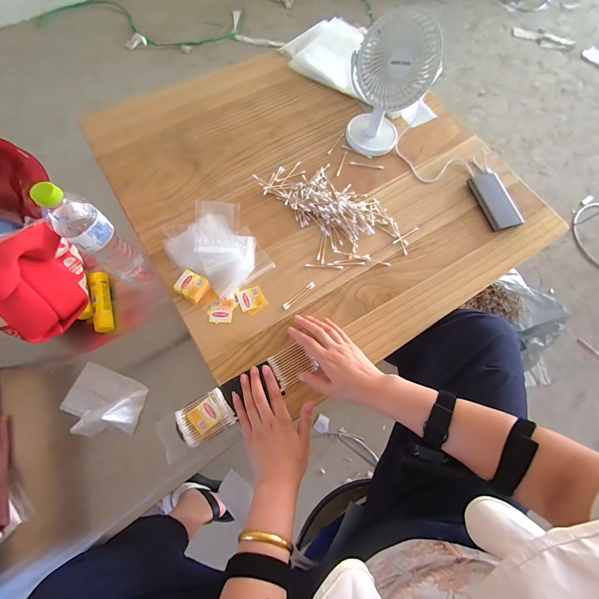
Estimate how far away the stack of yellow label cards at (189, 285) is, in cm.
50.9
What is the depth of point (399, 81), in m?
0.511
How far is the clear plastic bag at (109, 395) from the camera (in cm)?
48.7
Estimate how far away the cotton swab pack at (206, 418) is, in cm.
44.4
